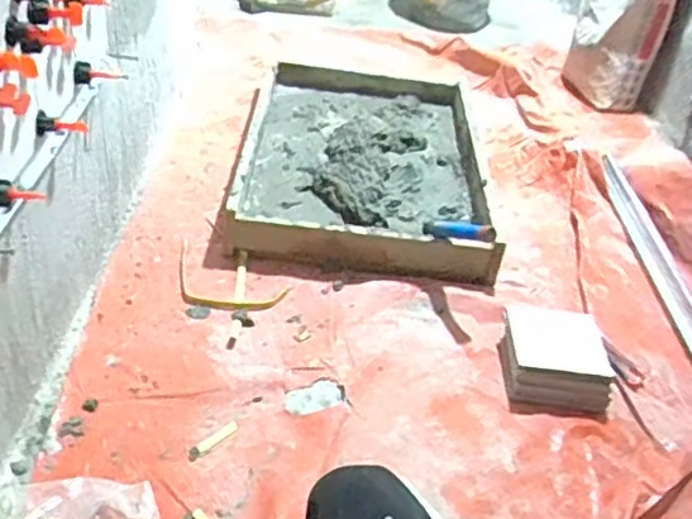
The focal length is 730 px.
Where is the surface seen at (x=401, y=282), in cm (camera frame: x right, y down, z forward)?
(10.2, 4.3, 134.1)

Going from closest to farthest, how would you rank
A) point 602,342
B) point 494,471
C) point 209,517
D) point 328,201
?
1. point 209,517
2. point 494,471
3. point 602,342
4. point 328,201

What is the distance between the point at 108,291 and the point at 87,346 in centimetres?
13.1

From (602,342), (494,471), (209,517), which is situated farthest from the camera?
(602,342)

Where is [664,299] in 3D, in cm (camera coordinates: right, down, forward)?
(59.8, 7.5, 139.8)

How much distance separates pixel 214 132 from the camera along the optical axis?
173.4 centimetres

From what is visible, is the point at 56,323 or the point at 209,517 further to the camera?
the point at 56,323

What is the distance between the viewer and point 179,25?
85.38 inches

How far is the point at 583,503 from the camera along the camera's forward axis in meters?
1.034

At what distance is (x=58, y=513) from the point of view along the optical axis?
0.879 meters

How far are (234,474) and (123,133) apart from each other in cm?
70.0

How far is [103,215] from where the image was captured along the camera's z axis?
1.273 meters

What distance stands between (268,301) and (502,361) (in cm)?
40.8

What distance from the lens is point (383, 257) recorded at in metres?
1.327

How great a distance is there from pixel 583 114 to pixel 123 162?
1266 mm

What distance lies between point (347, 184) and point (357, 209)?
0.060 meters

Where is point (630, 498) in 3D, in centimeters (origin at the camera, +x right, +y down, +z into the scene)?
(38.9, 32.7, 101.7)

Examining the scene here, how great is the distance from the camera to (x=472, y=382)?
118.0cm

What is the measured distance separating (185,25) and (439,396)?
1.535m

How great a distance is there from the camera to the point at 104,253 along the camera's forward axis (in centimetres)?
127.4

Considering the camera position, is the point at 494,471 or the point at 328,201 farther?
the point at 328,201

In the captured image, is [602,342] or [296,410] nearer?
[296,410]

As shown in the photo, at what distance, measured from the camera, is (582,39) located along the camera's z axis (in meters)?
2.079
